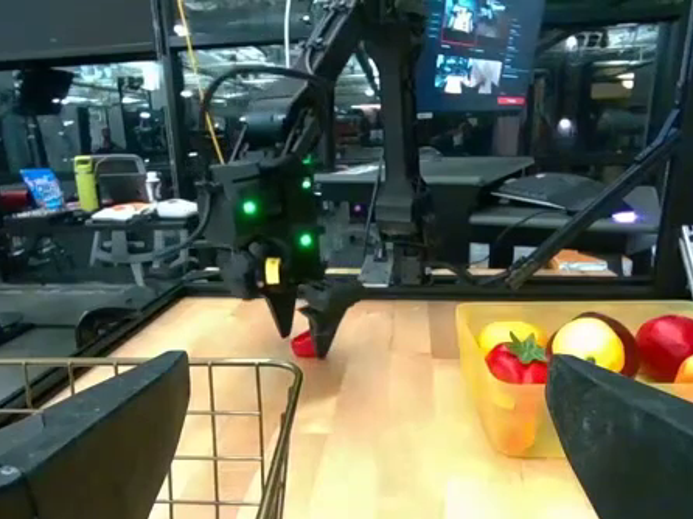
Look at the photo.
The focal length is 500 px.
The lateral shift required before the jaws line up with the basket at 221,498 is 9 cm left.
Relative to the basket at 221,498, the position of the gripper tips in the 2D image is higher.
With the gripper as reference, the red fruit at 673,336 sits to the right.
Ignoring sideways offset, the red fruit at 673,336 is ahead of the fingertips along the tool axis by 27 cm.
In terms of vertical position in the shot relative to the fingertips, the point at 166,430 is further down.
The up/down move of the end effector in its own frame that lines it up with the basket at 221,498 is 21 cm down.
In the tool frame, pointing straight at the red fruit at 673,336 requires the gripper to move down.
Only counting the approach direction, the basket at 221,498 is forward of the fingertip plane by 19 cm.
